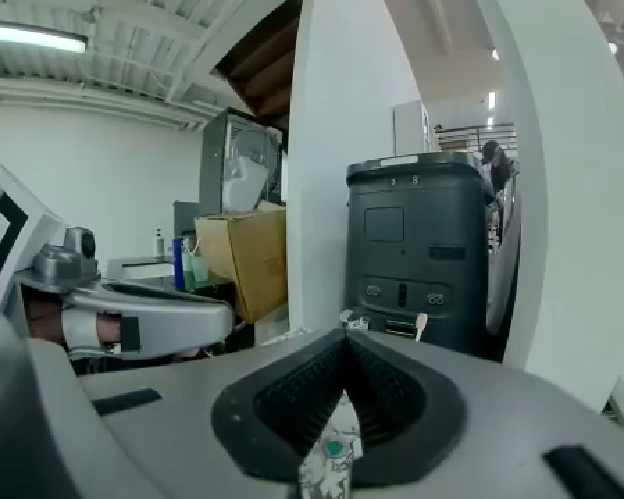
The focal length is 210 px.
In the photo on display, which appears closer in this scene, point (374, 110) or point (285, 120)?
point (374, 110)

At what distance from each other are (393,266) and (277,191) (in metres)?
1.449

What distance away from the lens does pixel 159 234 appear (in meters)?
1.433

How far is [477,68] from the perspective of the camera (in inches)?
114.49

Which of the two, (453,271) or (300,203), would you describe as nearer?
(453,271)

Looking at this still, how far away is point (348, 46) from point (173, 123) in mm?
2942

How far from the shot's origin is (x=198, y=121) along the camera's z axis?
8.692ft

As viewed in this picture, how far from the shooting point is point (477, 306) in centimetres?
56.8

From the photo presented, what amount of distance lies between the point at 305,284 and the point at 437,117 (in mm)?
6195

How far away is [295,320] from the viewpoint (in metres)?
0.975

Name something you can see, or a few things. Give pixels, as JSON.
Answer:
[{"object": "drain plug", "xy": [335, 448]}]

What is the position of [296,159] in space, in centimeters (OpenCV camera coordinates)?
(-7.4, -39.3, 87.1)

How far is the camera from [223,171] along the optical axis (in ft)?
4.931

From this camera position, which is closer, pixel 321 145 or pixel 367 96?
pixel 321 145

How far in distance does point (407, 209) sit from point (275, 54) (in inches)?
80.16

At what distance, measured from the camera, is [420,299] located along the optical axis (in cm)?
65.6

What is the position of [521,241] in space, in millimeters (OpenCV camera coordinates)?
(521, -8, 372)

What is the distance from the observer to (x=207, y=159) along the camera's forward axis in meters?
1.685
